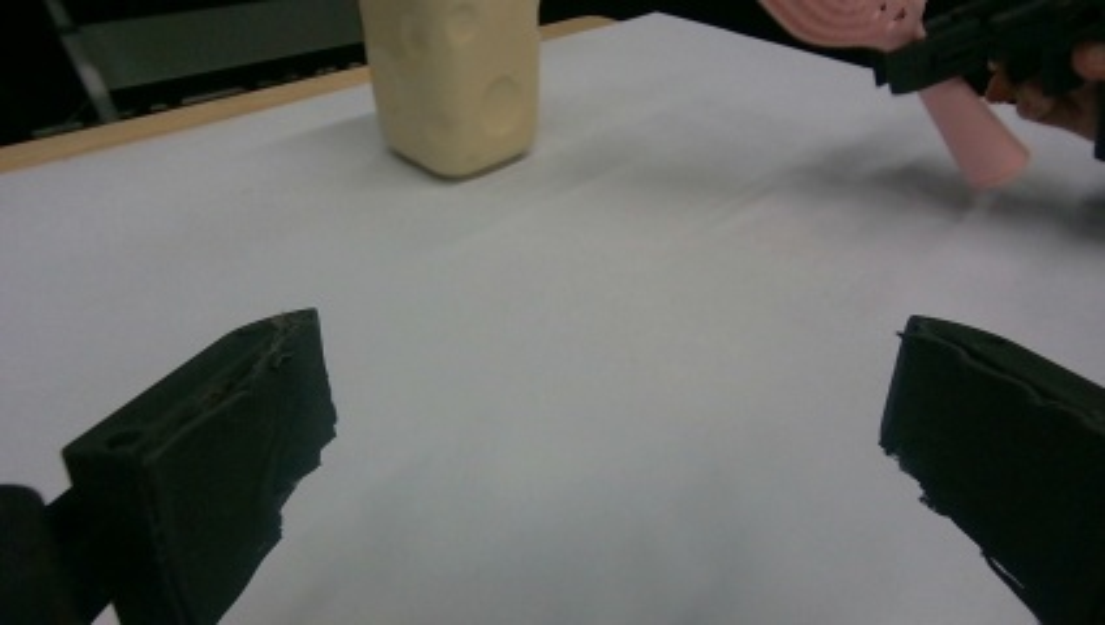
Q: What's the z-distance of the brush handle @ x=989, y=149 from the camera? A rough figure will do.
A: Around 30 cm.
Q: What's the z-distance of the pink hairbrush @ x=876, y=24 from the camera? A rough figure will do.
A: Around 28 cm.
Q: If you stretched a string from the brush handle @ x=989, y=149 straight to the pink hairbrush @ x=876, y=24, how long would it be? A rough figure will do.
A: Around 9 cm.
